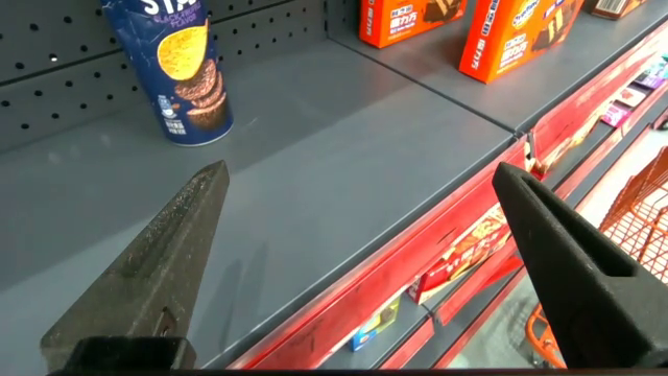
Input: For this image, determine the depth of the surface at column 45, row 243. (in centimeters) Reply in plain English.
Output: The distance from the camera to the surface at column 45, row 243 comes out to 24.4 centimeters.
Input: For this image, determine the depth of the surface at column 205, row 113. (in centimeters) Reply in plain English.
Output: The distance from the camera to the surface at column 205, row 113 comes out to 30.1 centimeters.
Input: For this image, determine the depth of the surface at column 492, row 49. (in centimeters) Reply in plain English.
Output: The distance from the camera to the surface at column 492, row 49 comes out to 35.6 centimeters.
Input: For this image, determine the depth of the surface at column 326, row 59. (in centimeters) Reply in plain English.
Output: The distance from the camera to the surface at column 326, row 59 comes out to 43.2 centimeters.
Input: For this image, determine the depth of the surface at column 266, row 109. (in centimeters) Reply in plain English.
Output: The distance from the camera to the surface at column 266, row 109 comes out to 35.5 centimeters.
